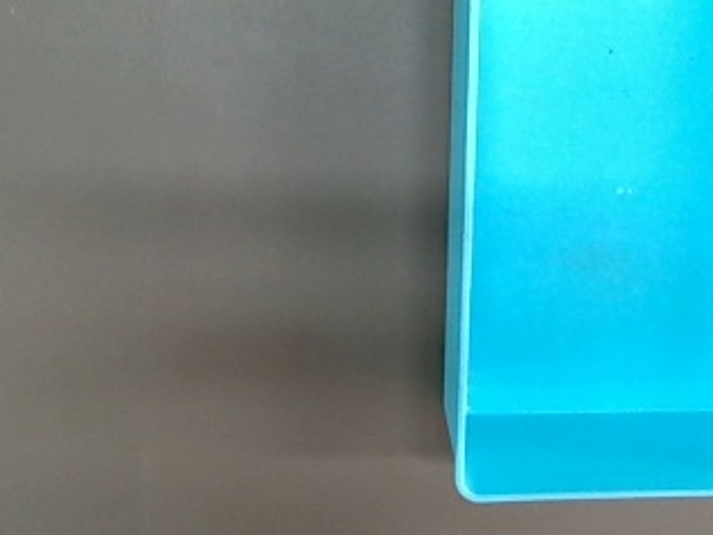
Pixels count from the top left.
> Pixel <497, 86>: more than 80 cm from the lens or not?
no
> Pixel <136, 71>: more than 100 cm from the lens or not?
no
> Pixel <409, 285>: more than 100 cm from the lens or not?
no
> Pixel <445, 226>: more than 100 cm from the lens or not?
no
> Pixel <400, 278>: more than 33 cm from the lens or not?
yes
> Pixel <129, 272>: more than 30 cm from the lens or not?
yes
